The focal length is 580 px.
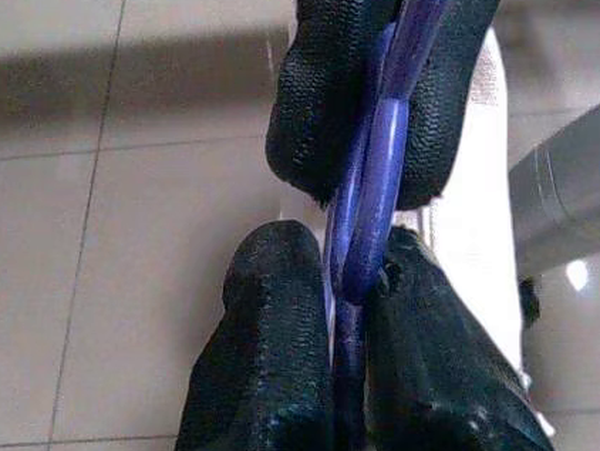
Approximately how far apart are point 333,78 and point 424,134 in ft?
0.053

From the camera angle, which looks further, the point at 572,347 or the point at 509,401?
the point at 572,347

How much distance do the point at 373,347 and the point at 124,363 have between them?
0.894 metres

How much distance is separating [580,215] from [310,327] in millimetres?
422

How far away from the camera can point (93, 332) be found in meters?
0.920

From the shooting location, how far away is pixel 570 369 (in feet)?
2.840

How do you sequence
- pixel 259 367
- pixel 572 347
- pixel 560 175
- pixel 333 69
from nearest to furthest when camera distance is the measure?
pixel 259 367
pixel 333 69
pixel 560 175
pixel 572 347

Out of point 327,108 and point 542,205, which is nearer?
point 327,108

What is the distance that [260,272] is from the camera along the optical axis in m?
0.074

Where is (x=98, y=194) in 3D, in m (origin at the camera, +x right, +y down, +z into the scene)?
(-0.369, -0.058, 1.047)

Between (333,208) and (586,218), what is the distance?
1.328ft

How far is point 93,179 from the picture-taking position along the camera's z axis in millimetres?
1064

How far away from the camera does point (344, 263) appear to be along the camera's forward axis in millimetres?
77

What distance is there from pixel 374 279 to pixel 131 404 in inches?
34.46

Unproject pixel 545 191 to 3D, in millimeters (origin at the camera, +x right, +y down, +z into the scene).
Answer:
(190, -27, 451)

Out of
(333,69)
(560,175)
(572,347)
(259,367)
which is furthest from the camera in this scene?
(572,347)

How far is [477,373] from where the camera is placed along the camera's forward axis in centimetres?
6.4

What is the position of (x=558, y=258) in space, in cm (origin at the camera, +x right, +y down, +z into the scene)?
(21.7, 2.7, 49.3)

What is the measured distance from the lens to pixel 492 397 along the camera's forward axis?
6.2 centimetres

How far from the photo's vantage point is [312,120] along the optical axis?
88 millimetres

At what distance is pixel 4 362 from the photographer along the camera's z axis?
902 mm

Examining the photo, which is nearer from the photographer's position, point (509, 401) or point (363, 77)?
point (509, 401)

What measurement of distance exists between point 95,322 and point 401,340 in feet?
3.072
